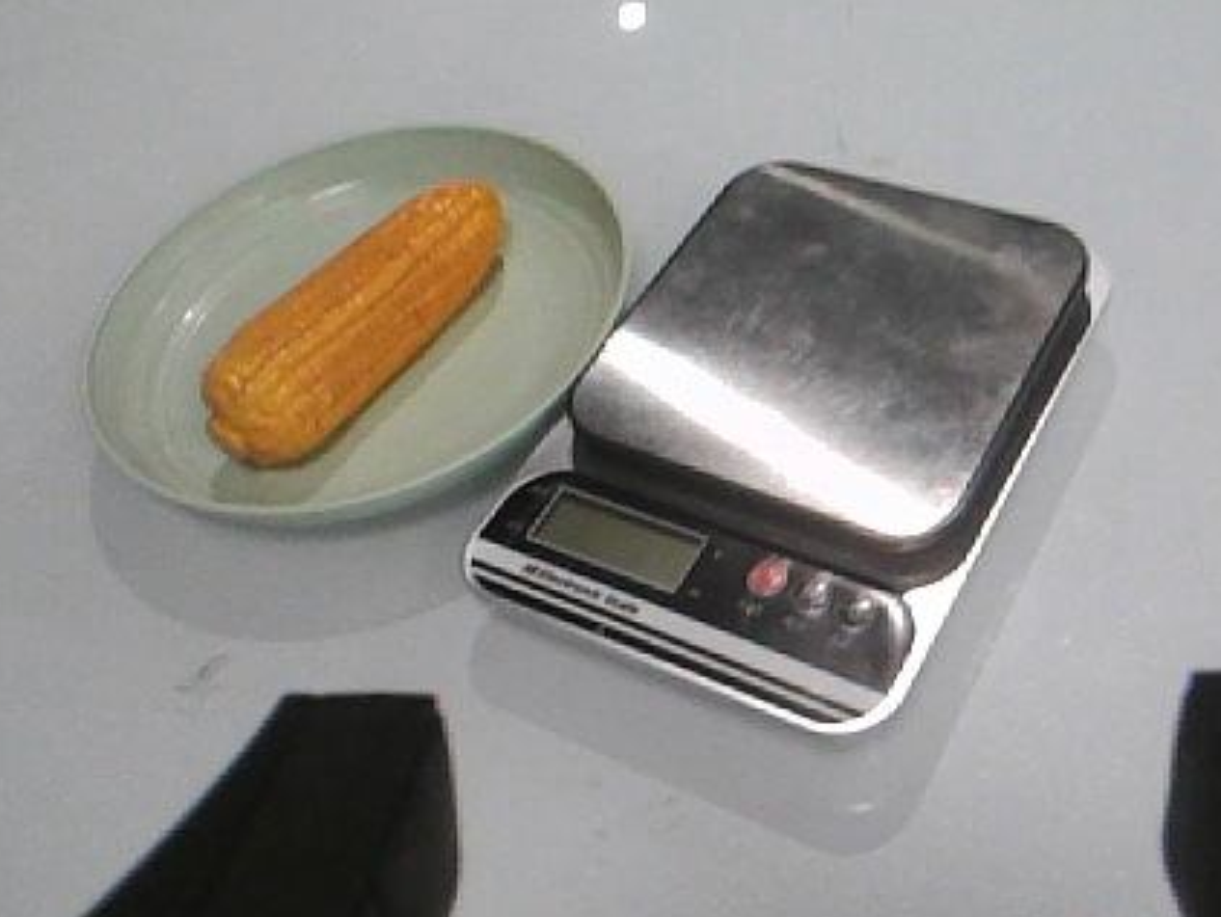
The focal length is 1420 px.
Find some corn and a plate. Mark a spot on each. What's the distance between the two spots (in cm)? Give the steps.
Corn: at (334, 342), depth ≈ 48.4 cm
Plate: at (475, 400), depth ≈ 50.2 cm
Gap in the image plane ≈ 4.8 cm
Depth gap = 50.2 − 48.4 = 1.8 cm
Distance = √(gap in the image plane² + depth gap²) = √(4.8² + 1.8²) = 5.1 cm
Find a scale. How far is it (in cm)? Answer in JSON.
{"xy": [759, 504], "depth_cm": 42.1}
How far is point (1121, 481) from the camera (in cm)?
45.3
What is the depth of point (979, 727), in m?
0.40
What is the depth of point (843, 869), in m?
0.38
